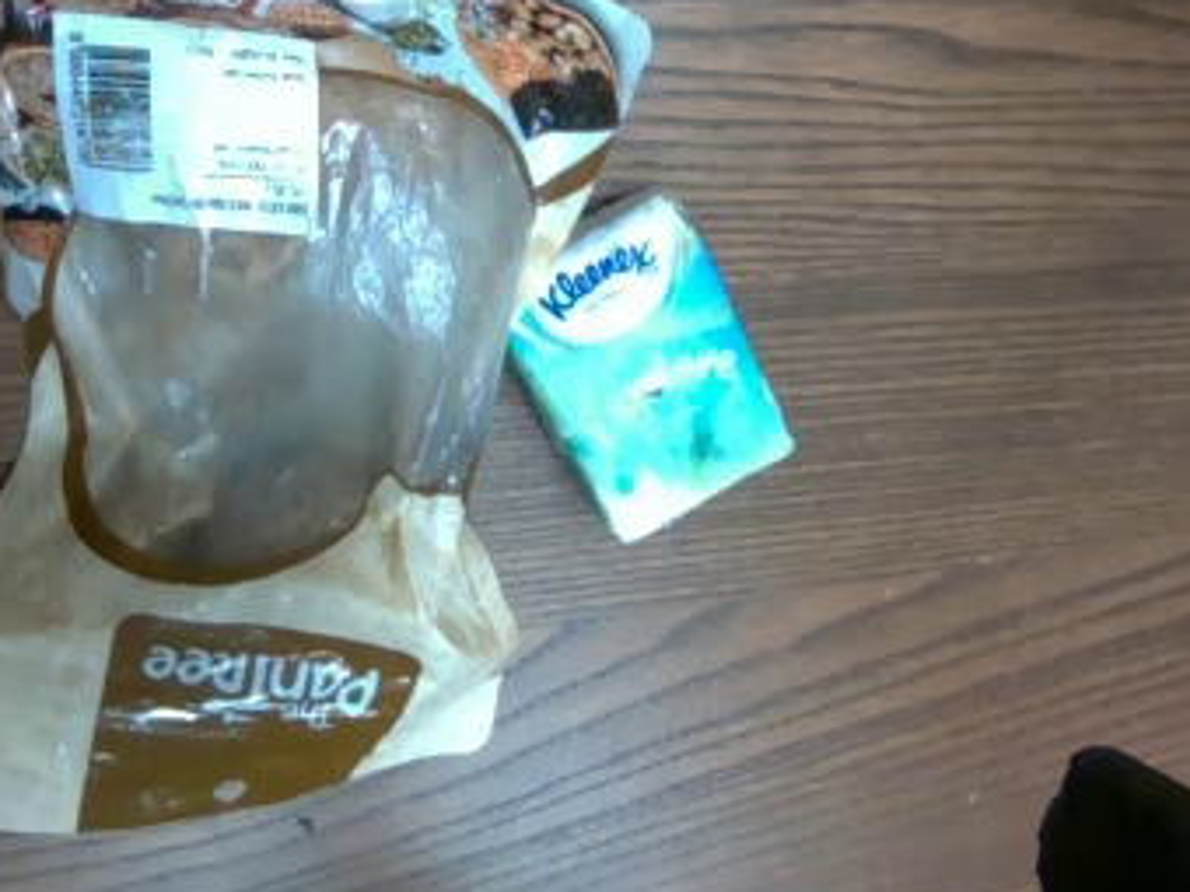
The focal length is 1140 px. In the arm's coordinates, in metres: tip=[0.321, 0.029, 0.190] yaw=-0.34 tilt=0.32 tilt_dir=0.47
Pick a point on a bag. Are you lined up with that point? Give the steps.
Bag: pixel (278, 145)
Spot straight below the gripper: (333, 392)
Gap right in the picture: about -0.011 m
Gap up in the picture: about 0.051 m
Picture right, in the arm's axes = (cos(yaw), sin(yaw)) = (cos(-0.34), sin(-0.34)) = (0.943, -0.333)
Picture up, in the arm's axes = (-sin(yaw), cos(yaw)) = (0.333, 0.943)
Move = gap right * picture right + gap up * picture up = -0.011 * (0.943, -0.333) + 0.051 * (0.333, 0.943) = (0.007, 0.052) m
Target = tip + move = (0.321, 0.029) + (0.007, 0.052) = (0.328, 0.081) m
Distance to move = sqrt(0.007^2 + 0.052^2) = 0.052 m
Lined up (within 0.02 m)? 0.052 >= 0.02, so no
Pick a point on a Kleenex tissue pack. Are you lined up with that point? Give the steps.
Kleenex tissue pack: pixel (628, 344)
Spot straight below the gripper: (333, 392)
Gap right in the picture: about 0.071 m
Gap up in the picture: about 0.005 m
Picture right, in the arm's axes = (cos(yaw), sin(yaw)) = (cos(-0.34), sin(-0.34)) = (0.943, -0.333)
Picture up, in the arm's axes = (-sin(yaw), cos(yaw)) = (0.333, 0.943)
Move = gap right * picture right + gap up * picture up = 0.071 * (0.943, -0.333) + 0.005 * (0.333, 0.943) = (0.069, -0.019) m
Target = tip + move = (0.321, 0.029) + (0.069, -0.019) = (0.390, 0.010) m
Distance to move = sqrt(0.069^2 + (-0.019)^2) = 0.072 m
Lined up (within 0.02 m)? 0.072 >= 0.02, so no
